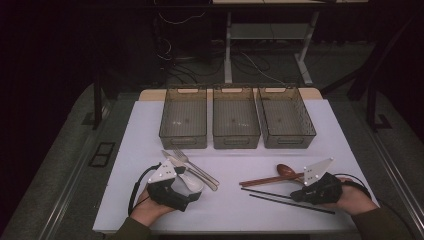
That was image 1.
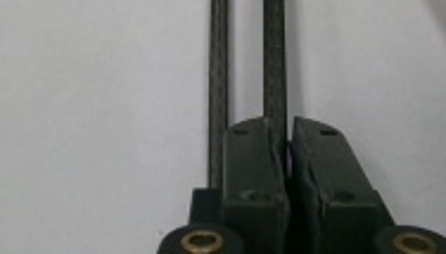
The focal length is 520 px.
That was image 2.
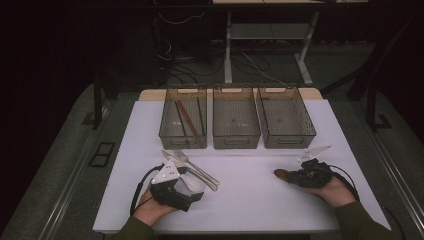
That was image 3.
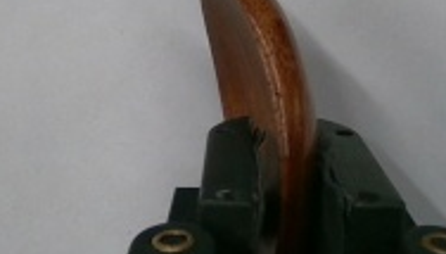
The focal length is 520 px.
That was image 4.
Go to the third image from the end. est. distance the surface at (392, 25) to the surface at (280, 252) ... 8 centimeters
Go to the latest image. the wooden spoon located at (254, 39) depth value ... 9 centimeters
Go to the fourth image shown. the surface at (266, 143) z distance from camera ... 9 centimeters
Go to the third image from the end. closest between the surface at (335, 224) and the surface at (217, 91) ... the surface at (335, 224)
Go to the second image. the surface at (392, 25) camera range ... 13 centimeters
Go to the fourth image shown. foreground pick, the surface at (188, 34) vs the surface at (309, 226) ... the surface at (309, 226)
